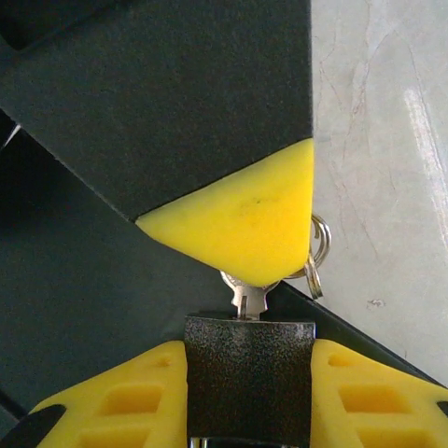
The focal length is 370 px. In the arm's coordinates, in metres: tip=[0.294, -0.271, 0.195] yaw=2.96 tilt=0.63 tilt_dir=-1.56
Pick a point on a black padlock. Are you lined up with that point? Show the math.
Black padlock: at (248, 397)
Going straight down, the gripper lands at: (249, 363)
Offset right in the picture ≈ 0.001 m
Offset up in the picture ≈ -0.005 m
Picture right, in the arm's axes = (cos(yaw), sin(yaw)) = (cos(2.96), sin(2.96)) = (-0.984, 0.181)
Picture up, in the arm's axes = (-sin(yaw), cos(yaw)) = (-0.181, -0.984)
Move = offset right * picture right + offset up * picture up = 0.001 * (-0.984, 0.181) + (-0.005) * (-0.181, -0.984) = (0.000, 0.005) m
Goal = tip + move = (0.294, -0.271) + (0.000, 0.005) = (0.294, -0.266) m
Distance to move = sqrt(0.000^2 + 0.005^2) = 0.005 m
Lined up (within 0.02 m)? 0.005 < 0.02, so yes
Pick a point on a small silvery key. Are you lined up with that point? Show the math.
Small silvery key: at (250, 297)
Going straight down, the gripper lands at: (249, 363)
Offset right in the picture ≈ 0.000 m
Offset up in the picture ≈ 0.016 m
Picture right, in the arm's axes = (cos(yaw), sin(yaw)) = (cos(2.96), sin(2.96)) = (-0.984, 0.181)
Picture up, in the arm's axes = (-sin(yaw), cos(yaw)) = (-0.181, -0.984)
Move = offset right * picture right + offset up * picture up = 0.000 * (-0.984, 0.181) + 0.016 * (-0.181, -0.984) = (-0.003, -0.016) m
Goal = tip + move = (0.294, -0.271) + (-0.003, -0.016) = (0.291, -0.287) m
Distance to move = sqrt((-0.003)^2 + (-0.016)^2) = 0.016 m
Lined up (within 0.02 m)? 0.016 < 0.02, so yes
